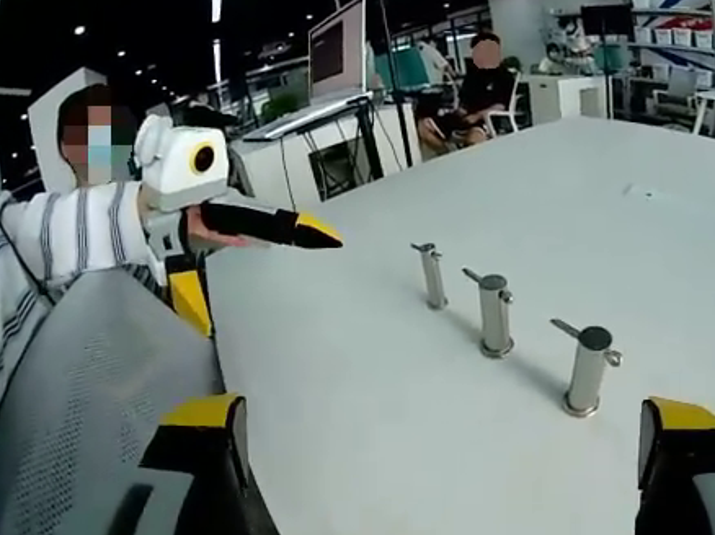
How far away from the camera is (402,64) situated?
1.766 meters

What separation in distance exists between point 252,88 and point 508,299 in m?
5.395

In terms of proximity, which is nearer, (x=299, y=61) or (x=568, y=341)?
(x=568, y=341)

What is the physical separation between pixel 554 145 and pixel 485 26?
5.707 meters

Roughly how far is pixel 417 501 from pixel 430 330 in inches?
6.06

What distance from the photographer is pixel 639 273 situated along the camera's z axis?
0.255 metres

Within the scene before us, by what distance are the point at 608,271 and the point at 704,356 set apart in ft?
0.457

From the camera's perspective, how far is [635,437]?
14.1 cm

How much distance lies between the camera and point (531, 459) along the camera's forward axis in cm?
16.4

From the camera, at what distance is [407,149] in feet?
6.685

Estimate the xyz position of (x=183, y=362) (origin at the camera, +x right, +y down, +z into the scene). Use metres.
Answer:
(-0.183, 0.097, 0.315)

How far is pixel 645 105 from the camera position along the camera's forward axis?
325.8cm

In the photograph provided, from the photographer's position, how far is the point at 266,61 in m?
4.481

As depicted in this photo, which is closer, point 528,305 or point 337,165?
point 528,305

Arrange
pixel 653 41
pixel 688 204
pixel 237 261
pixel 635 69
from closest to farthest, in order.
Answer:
pixel 688 204
pixel 237 261
pixel 653 41
pixel 635 69

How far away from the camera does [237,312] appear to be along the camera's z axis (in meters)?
0.408

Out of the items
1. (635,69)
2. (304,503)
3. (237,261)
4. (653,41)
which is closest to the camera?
(304,503)

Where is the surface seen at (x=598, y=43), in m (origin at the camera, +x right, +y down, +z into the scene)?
(2.773, -2.762, 2.755)

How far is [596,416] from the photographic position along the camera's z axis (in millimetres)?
167

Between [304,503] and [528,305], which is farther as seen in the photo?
[528,305]

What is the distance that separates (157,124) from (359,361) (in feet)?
0.869

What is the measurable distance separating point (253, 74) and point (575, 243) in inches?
213.07

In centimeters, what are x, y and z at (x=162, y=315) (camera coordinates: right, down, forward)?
(-21.8, 5.4, 33.5)
